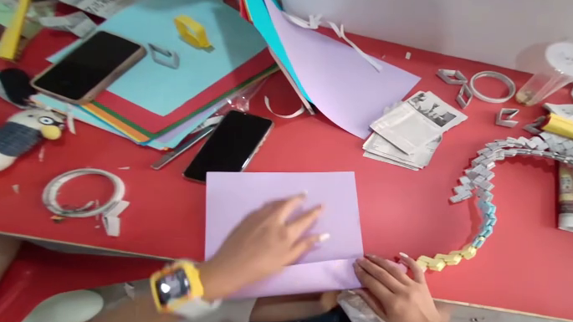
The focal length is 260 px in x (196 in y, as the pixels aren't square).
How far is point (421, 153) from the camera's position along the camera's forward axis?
0.40 m

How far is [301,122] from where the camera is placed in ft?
1.55

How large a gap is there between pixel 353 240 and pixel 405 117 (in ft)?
0.95

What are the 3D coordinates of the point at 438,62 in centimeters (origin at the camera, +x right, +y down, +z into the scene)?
(29.1, -25.1, 51.4)

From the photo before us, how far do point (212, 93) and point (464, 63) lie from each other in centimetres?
46.5

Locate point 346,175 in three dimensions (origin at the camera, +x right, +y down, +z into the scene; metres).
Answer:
(0.091, 0.028, 0.403)

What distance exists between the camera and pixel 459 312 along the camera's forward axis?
71.1cm

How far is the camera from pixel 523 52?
1.458ft

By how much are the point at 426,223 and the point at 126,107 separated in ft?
1.69

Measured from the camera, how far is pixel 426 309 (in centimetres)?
24.5

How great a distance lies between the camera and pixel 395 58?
533 mm

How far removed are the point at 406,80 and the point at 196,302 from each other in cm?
53.5

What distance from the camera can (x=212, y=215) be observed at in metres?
0.40

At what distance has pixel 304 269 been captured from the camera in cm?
30.3

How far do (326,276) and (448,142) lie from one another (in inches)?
13.62

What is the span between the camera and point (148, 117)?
1.642 feet

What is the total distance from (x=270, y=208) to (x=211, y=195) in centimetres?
13.6

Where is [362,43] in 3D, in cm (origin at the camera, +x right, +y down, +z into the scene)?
(15.3, -29.4, 56.6)
